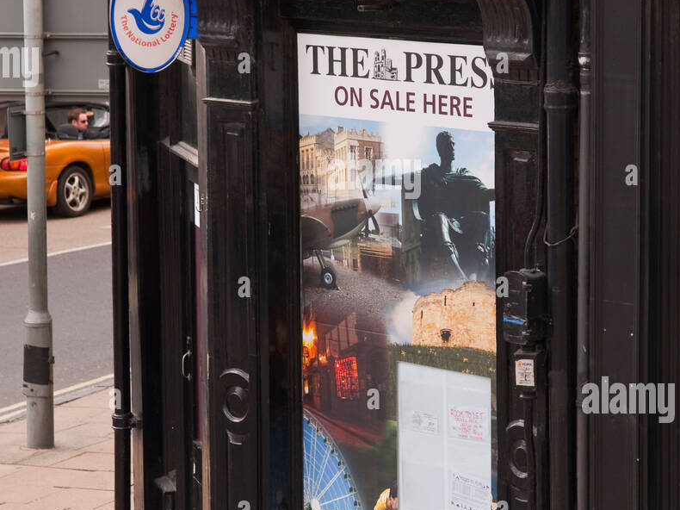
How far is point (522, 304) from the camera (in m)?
6.016
